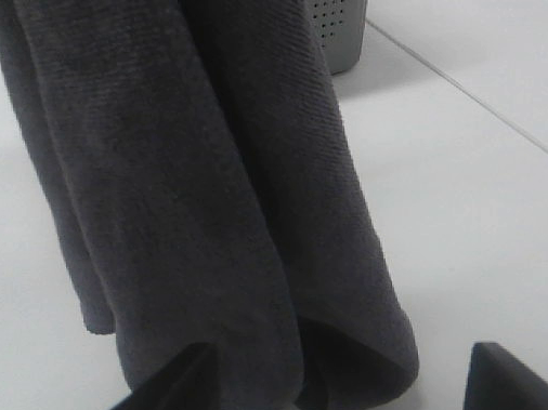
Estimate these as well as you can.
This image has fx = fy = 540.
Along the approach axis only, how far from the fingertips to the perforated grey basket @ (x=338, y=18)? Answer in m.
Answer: ~0.388 m
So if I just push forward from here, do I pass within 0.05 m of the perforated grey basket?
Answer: no
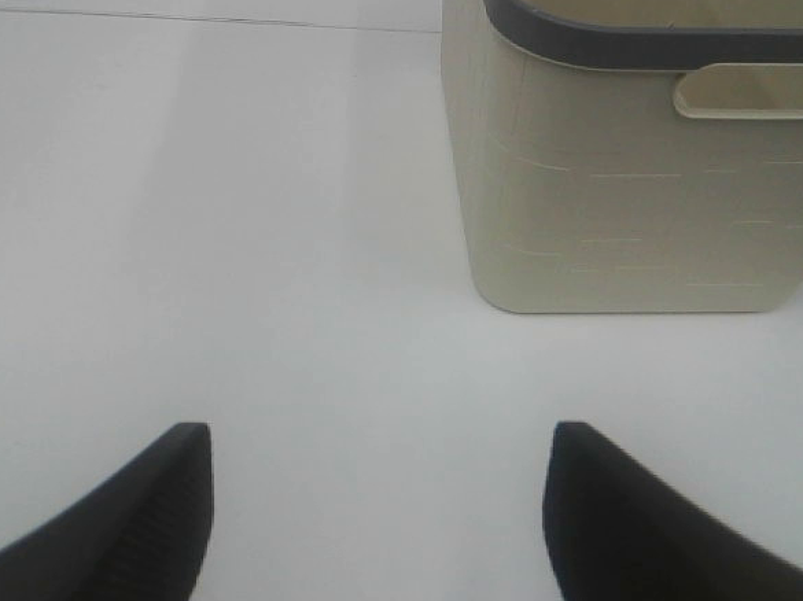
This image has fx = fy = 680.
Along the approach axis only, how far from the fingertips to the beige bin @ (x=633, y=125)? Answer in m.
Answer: ~0.239 m
